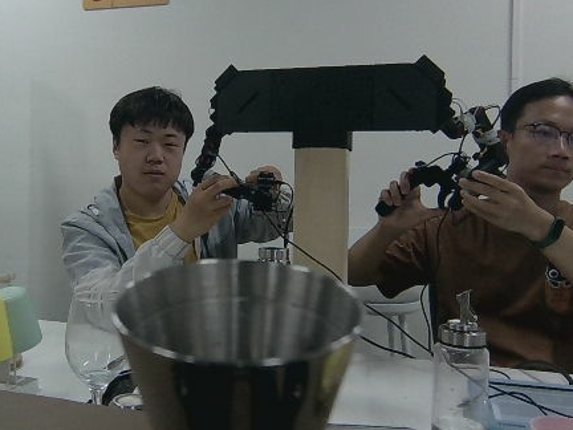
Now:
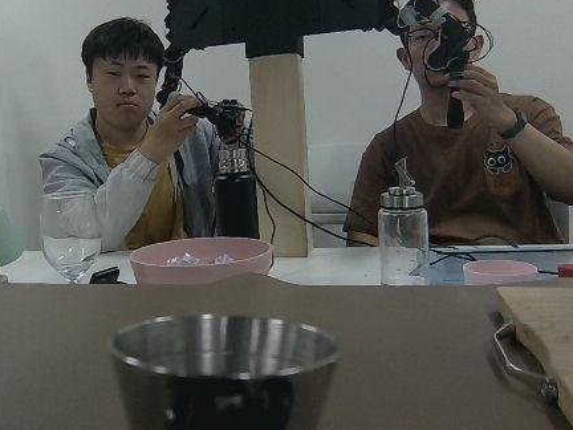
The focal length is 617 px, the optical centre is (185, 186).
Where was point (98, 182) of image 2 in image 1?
[121, 254]
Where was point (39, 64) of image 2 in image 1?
[73, 118]
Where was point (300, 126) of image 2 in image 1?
[343, 224]
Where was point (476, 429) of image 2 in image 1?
out of view
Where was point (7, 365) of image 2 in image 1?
out of view
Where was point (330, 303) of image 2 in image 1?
out of view
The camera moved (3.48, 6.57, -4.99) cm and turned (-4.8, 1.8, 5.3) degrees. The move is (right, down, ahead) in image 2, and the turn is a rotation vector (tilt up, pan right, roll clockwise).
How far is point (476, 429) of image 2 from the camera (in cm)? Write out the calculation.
Same point in image 1: out of view, so can't triangulate
Depth by eye: about 30.9 cm
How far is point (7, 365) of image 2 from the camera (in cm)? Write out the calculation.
Same point in image 1: out of view, so can't triangulate
Depth by eye: about 44.6 cm
